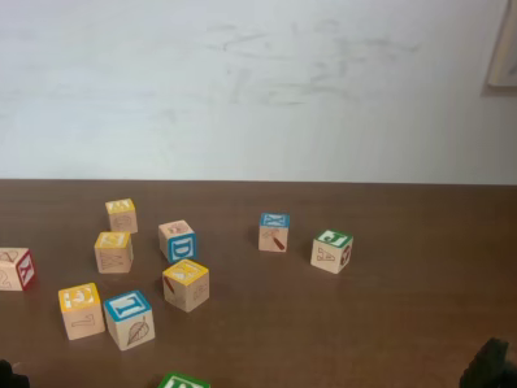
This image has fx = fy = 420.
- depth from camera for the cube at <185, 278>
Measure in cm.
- Approximately 36.4 centimetres.
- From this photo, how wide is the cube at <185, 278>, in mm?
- Approximately 39 millimetres.
